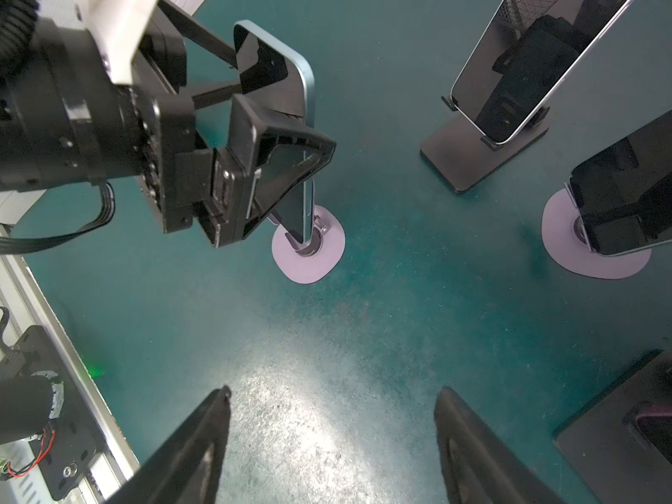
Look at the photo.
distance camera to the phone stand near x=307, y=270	31.3 centimeters
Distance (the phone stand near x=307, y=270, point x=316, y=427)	14.4 centimeters
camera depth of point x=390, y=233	30.4 centimeters
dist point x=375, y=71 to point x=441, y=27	9.8 centimeters
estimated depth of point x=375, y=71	36.2 centimeters
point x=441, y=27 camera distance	35.6 centimeters
